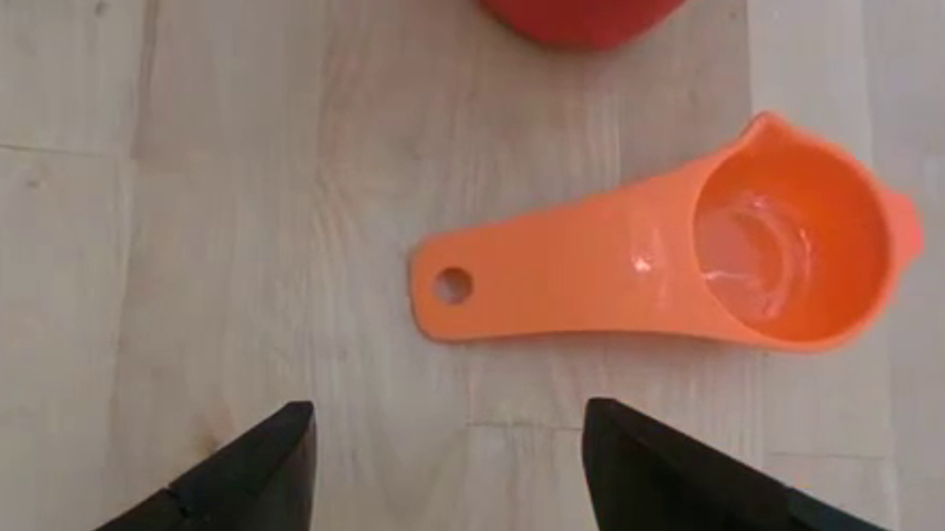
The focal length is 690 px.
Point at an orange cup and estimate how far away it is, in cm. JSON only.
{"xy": [749, 250], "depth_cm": 20.5}
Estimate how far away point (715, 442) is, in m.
0.201
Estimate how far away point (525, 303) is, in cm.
18.0
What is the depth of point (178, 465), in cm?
17.2
